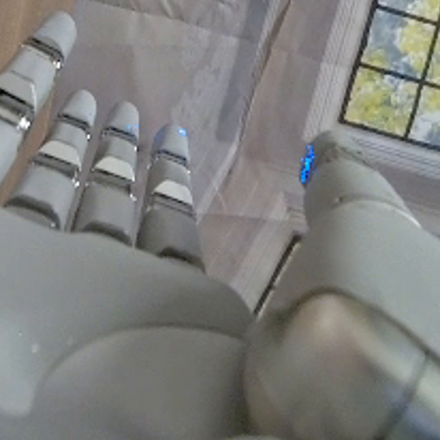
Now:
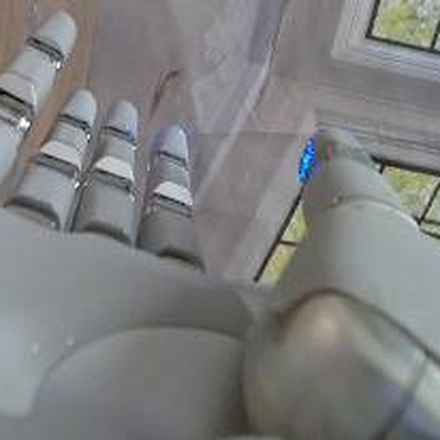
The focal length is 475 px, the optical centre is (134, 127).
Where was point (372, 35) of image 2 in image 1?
[345, 119]
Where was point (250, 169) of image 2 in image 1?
[216, 255]
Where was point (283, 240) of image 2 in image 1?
hidden
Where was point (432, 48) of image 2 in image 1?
[406, 136]
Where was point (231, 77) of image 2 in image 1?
[198, 156]
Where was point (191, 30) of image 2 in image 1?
[157, 103]
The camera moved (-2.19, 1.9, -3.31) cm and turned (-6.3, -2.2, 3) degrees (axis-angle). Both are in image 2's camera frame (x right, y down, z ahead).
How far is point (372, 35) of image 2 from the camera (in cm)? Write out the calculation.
In image 1: (345, 119)
Lens distortion: small, but non-square pixels can throw off triangulation
Estimated depth ≈ 49.6 cm
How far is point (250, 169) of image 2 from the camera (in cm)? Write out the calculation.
In image 1: (216, 255)
Lens distortion: small, but non-square pixels can throw off triangulation
Estimated depth ≈ 52.3 cm
